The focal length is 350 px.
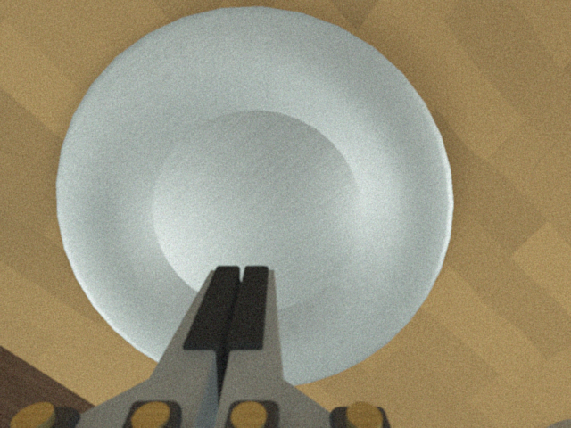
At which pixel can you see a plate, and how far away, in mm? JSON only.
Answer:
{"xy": [257, 183], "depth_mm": 204}

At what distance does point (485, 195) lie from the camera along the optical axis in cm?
20.9

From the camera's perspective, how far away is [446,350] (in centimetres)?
23.9

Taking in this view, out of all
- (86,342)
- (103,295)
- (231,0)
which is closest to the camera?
(231,0)

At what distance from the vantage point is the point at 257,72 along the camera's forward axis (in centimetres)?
18.1

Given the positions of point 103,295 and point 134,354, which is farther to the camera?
point 134,354

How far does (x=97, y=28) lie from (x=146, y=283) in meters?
0.145

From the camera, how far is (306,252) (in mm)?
216

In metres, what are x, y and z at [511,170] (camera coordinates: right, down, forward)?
(0.133, -0.025, 0.205)

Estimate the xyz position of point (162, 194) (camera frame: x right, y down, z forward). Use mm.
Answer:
(-73, -11, 206)

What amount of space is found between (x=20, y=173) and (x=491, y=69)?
0.276 metres

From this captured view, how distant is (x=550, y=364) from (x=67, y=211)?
1.070ft

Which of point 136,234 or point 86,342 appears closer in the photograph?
point 136,234

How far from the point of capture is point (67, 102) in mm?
196

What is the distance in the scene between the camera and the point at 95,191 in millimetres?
195

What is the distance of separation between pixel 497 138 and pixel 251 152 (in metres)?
0.142

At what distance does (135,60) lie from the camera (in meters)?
0.173

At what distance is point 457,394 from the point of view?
24.8 centimetres
